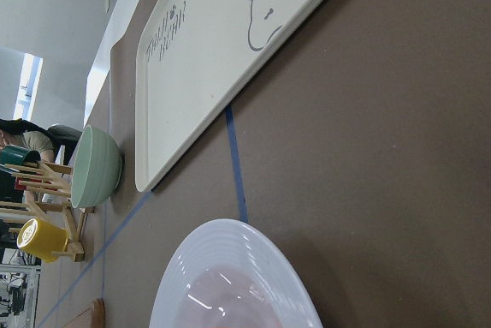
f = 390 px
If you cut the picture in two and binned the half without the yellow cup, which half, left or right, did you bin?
Right

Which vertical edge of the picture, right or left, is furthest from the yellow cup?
Right

